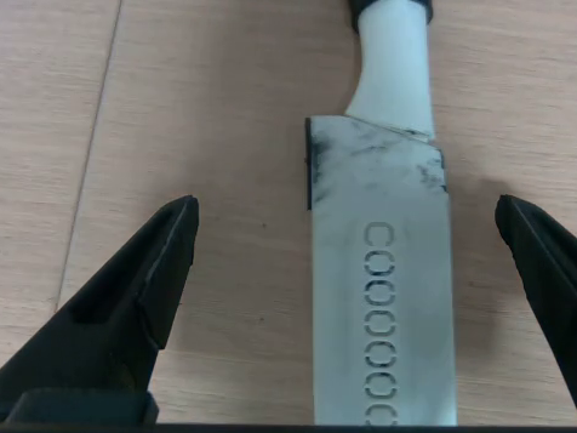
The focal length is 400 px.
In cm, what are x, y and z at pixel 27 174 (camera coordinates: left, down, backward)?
(10.3, -1.7, -16.5)

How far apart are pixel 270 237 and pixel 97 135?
0.271 feet

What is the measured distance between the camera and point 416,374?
11.9 centimetres

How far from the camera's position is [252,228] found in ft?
0.504

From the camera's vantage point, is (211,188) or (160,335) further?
(211,188)

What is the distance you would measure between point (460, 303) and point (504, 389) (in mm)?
34

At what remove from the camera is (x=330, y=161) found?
0.132m

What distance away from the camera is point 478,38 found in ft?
0.532

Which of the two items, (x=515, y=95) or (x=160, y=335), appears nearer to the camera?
(x=160, y=335)

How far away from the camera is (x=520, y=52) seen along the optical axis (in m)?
0.159

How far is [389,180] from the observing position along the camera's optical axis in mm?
128

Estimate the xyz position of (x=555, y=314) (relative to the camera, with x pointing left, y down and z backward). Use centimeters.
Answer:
(-6.5, 2.4, -9.1)

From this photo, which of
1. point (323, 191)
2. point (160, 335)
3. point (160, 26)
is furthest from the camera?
point (160, 26)

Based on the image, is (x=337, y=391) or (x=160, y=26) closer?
(x=337, y=391)

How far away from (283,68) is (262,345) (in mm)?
111

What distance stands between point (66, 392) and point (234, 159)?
0.109 meters

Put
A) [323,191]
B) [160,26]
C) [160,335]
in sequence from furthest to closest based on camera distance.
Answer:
1. [160,26]
2. [323,191]
3. [160,335]

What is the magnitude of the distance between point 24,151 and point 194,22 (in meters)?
0.087

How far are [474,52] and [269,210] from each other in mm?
109

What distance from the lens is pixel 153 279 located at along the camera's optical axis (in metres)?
0.094

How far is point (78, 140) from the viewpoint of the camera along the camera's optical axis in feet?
0.547

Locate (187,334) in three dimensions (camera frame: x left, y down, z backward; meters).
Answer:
(0.037, 0.043, -0.148)

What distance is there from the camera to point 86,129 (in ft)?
0.550
